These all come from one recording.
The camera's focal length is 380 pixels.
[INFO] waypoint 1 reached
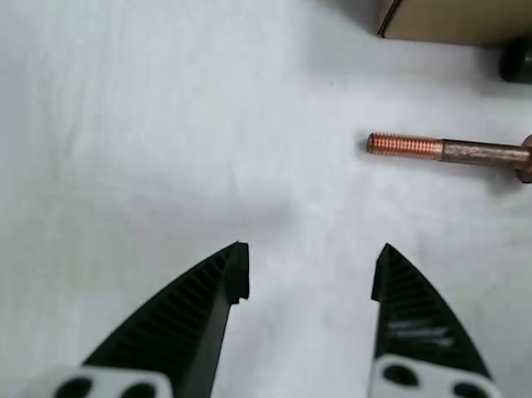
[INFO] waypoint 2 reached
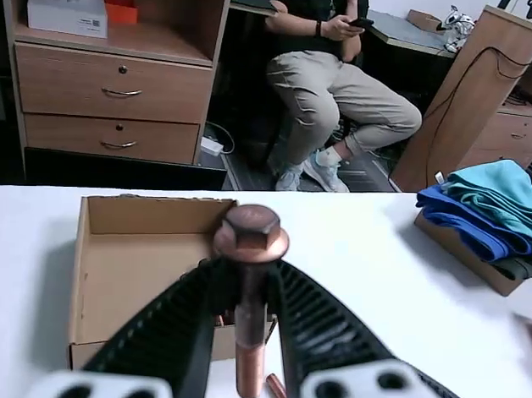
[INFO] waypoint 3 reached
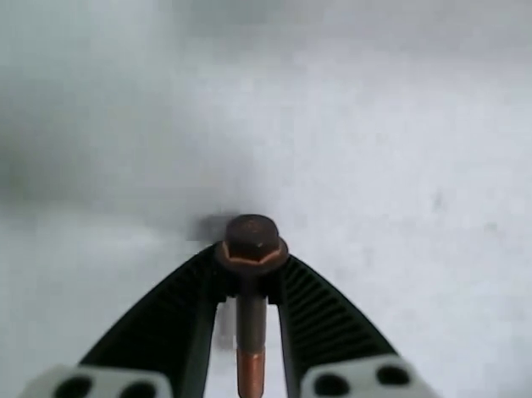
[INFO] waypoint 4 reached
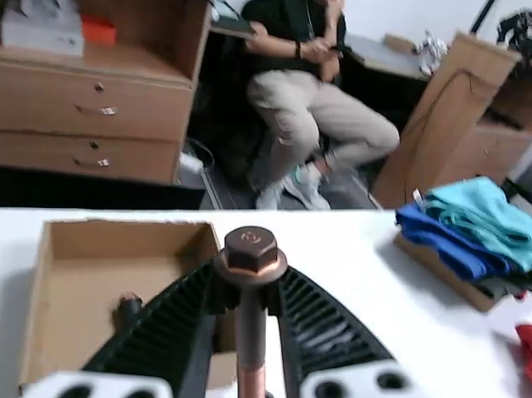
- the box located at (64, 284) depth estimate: 13.7 inches
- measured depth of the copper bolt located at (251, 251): 4.5 inches
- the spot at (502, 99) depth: 79.8 inches
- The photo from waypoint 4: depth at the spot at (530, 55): 64.4 inches
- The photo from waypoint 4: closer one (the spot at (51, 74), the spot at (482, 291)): the spot at (482, 291)
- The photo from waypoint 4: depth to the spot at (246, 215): 20.2 inches
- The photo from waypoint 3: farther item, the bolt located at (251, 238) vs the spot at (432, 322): the spot at (432, 322)
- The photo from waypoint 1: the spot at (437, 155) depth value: 6.2 inches
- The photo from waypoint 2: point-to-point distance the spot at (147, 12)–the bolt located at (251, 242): 53.3 inches
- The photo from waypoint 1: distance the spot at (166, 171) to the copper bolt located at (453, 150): 4.8 inches
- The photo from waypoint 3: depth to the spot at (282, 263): 4.6 inches
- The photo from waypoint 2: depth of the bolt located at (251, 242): 4.3 inches
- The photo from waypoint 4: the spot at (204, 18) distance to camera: 41.3 inches
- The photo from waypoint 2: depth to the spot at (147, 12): 49.2 inches
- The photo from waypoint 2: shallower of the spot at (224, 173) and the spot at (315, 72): the spot at (224, 173)
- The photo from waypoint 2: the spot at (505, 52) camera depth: 61.6 inches
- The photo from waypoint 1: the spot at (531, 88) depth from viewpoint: 6.8 inches
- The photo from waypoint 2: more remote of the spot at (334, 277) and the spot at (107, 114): the spot at (107, 114)
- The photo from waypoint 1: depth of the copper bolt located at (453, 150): 6.2 inches
